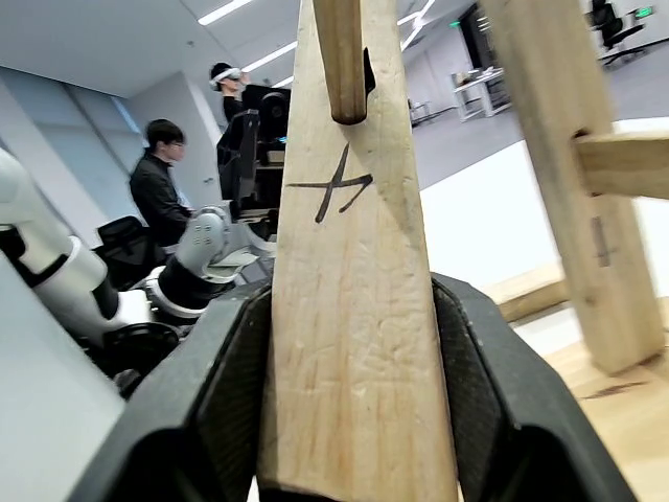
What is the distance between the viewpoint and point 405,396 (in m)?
0.069

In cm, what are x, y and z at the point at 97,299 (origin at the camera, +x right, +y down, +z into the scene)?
(-22.8, 3.1, 29.1)

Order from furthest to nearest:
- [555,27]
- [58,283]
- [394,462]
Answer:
[58,283], [555,27], [394,462]

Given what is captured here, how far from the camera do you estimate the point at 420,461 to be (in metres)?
0.064

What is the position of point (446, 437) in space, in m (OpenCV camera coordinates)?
(0.021, 0.036, 0.067)

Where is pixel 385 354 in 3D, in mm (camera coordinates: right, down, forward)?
(9, 20, 72)

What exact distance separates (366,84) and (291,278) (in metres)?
0.067

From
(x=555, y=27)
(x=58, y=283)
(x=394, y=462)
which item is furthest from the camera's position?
(x=58, y=283)

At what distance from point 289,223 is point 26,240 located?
26.9cm

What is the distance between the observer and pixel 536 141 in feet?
0.507

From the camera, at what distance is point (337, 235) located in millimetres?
86

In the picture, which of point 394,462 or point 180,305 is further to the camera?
point 180,305

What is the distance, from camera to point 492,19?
14.8cm

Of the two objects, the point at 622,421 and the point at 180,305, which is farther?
the point at 180,305

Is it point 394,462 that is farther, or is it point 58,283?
point 58,283

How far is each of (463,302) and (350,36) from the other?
7.2cm

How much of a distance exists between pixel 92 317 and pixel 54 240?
0.074 meters

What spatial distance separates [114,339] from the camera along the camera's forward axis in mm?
300

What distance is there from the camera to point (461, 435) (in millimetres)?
65

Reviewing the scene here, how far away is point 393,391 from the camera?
69mm

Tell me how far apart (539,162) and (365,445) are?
0.158 meters

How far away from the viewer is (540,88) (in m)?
0.140
